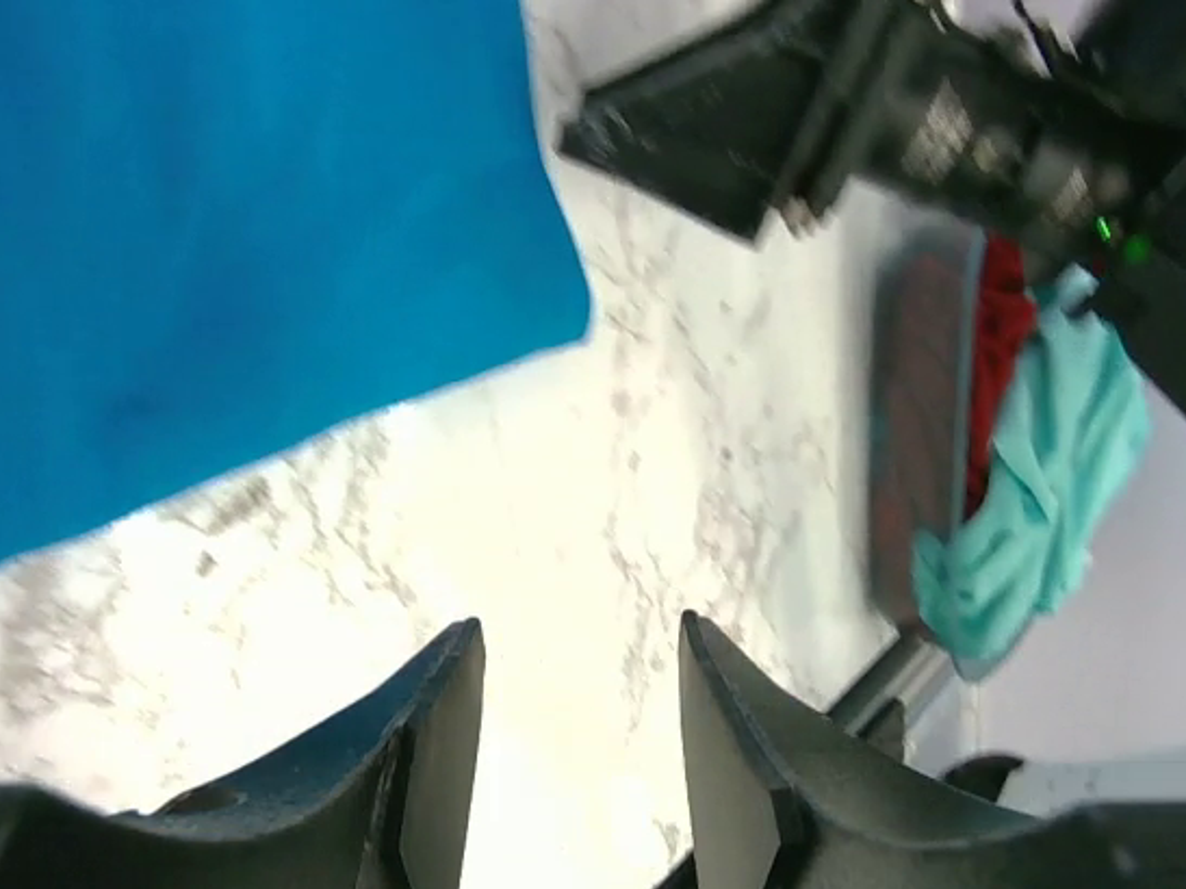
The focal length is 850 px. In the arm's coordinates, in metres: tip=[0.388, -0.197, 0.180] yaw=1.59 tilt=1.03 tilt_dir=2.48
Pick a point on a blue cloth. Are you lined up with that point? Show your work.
Blue cloth: pixel (189, 233)
Where the gripper would land, going straight down: (189, 528)
Error right in the picture ≈ -0.001 m
Error up in the picture ≈ 0.087 m
Picture right, in the arm's axes = (cos(yaw), sin(yaw)) = (cos(1.59), sin(1.59)) = (-0.019, 1.000)
Picture up, in the arm's axes = (-sin(yaw), cos(yaw)) = (-1.000, -0.019)
Move = error right × picture right + error up × picture up = -0.001 × (-0.019, 1.000) + 0.087 × (-1.000, -0.019) = (-0.087, -0.003) m
Target = tip + move = (0.388, -0.197) + (-0.087, -0.003) = (0.301, -0.200) m
Distance to move = √((-0.087)² + (-0.003)²) = 0.087 m
Lined up (within 0.02 m)? 0.087 ≥ 0.02, so no
